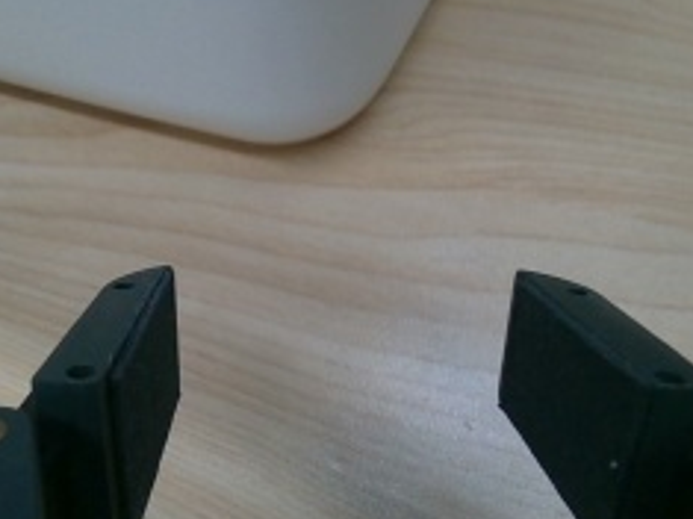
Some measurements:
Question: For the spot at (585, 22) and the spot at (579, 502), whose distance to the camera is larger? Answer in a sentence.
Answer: Comparing how far the spot at (585, 22) and the spot at (579, 502) are from the camera, the farther is the spot at (585, 22).

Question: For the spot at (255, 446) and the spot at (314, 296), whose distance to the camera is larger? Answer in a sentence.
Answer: Comparing how far the spot at (255, 446) and the spot at (314, 296) are from the camera, the farther is the spot at (314, 296).

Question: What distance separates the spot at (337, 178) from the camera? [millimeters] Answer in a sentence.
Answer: Measured from the camera, the spot at (337, 178) is 181 millimetres away.

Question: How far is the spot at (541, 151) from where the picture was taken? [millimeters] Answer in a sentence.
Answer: The camera sees the spot at (541, 151) at a depth of 184 millimetres.

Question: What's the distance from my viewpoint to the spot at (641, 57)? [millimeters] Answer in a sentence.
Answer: From where the picture was taken, the spot at (641, 57) is about 205 millimetres away.

